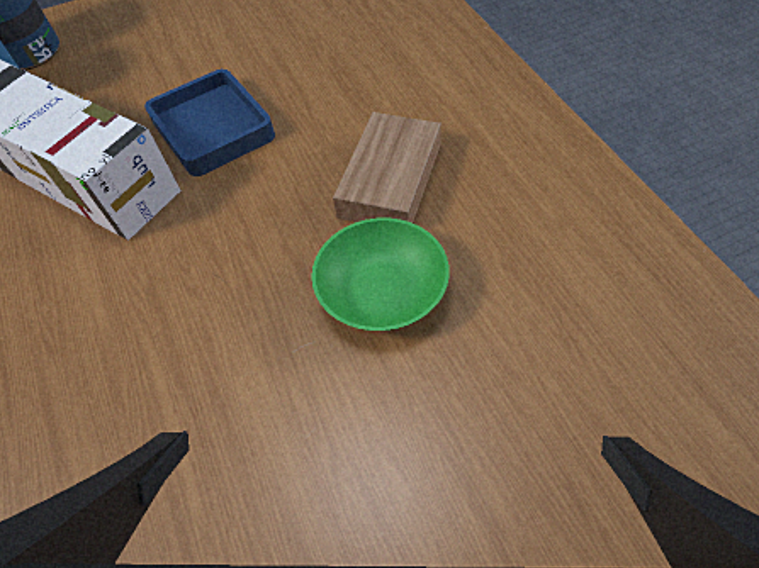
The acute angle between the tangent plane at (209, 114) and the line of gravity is 90°.
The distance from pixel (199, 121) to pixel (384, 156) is 0.21 m.
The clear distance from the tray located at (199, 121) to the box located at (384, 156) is 0.10 m.
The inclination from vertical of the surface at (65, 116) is 90°.
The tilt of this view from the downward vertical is 35°.
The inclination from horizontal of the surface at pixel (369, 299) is 0°.
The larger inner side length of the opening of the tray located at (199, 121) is 0.10 m.
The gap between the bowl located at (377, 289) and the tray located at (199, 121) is 0.16 m.
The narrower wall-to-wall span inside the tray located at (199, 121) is 0.08 m.
